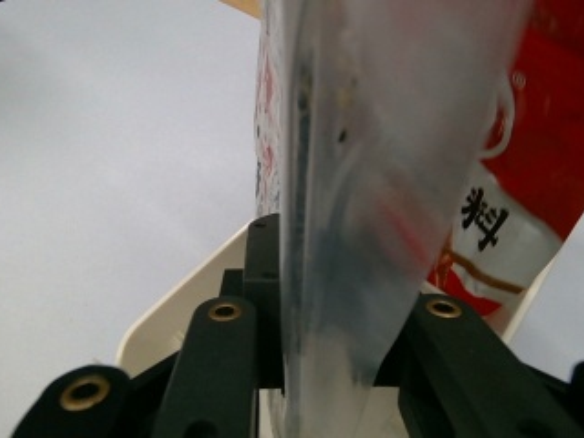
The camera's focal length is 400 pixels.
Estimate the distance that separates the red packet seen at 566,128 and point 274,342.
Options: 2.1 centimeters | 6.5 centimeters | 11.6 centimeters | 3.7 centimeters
11.6 centimeters
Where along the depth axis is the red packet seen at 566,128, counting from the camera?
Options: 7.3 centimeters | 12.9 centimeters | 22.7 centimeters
12.9 centimeters
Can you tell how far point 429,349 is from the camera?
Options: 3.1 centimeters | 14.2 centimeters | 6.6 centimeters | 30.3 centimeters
6.6 centimeters
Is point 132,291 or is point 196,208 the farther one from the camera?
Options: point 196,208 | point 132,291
point 196,208
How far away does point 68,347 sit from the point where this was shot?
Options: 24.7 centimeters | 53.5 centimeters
24.7 centimeters
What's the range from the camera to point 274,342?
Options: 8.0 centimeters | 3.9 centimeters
8.0 centimeters
